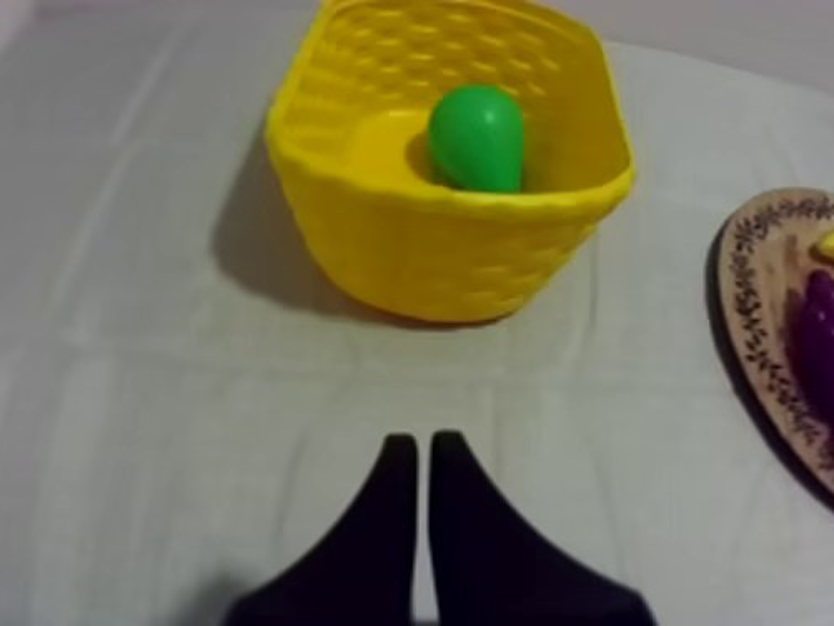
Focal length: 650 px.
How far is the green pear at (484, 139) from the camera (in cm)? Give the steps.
Real size ≈ 6.3 cm
Opposite edges: (426, 139), (521, 139)
Apparent size = 521 - 426 = 95 px
Depth = focal length · real size / apparent size = 650 · 6.3 / 95 = 43.1 cm
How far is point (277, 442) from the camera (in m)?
0.322
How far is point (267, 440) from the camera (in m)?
0.323
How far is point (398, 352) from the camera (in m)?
0.364
